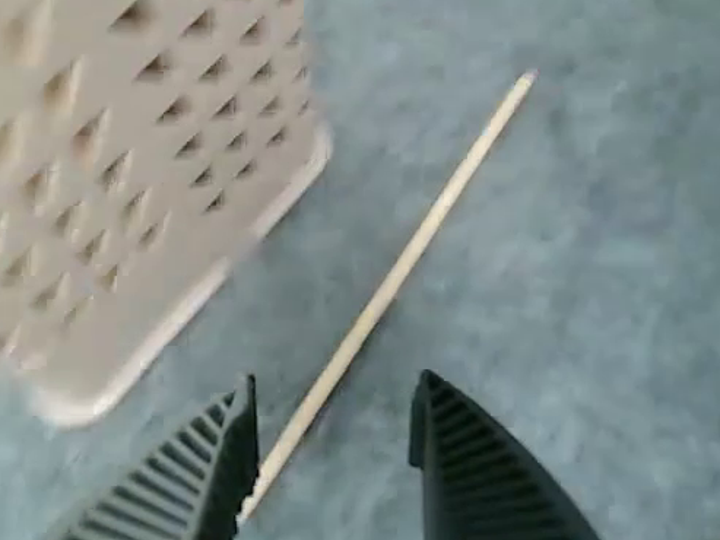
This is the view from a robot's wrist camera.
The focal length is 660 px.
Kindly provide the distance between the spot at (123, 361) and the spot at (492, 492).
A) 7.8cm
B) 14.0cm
B
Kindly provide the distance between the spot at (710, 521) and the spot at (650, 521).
1.6cm
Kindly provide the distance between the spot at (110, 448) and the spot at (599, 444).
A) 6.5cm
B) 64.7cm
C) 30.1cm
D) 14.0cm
D
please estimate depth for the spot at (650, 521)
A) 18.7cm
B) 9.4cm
A
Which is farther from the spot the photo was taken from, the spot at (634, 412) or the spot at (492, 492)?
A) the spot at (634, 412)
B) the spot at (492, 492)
A
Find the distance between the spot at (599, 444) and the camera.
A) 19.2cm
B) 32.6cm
A
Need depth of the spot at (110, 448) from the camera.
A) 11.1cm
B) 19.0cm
B
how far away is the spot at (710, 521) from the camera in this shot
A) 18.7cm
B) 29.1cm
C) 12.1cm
A
